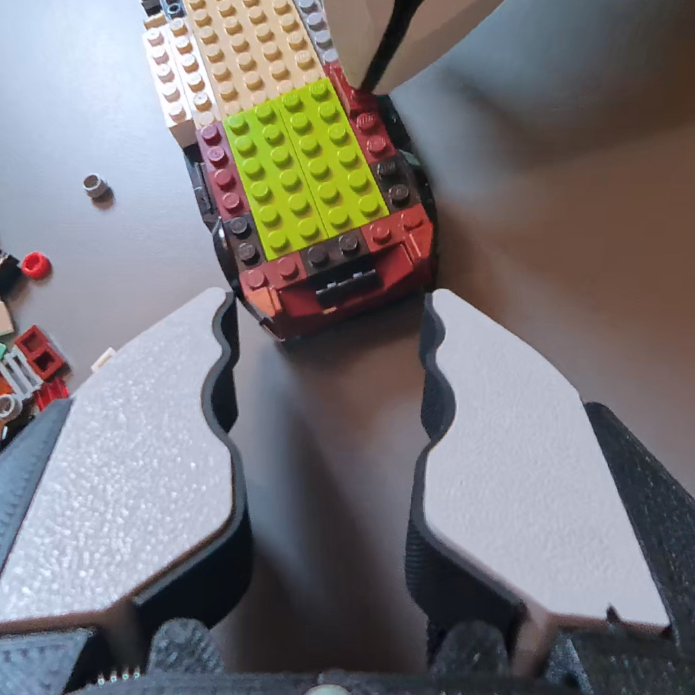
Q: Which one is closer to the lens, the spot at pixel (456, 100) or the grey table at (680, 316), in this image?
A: The grey table at (680, 316), by the look of it.
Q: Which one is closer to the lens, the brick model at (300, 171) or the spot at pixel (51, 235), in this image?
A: The brick model at (300, 171), by the look of it.
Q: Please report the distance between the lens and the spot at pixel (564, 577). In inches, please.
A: Roughly 2.7in.
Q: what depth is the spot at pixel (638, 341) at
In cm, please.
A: It's roughly 14.4cm from the lens.
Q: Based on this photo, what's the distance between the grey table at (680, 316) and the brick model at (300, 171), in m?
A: Close to 0.103m.
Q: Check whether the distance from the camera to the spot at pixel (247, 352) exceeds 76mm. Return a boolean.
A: true
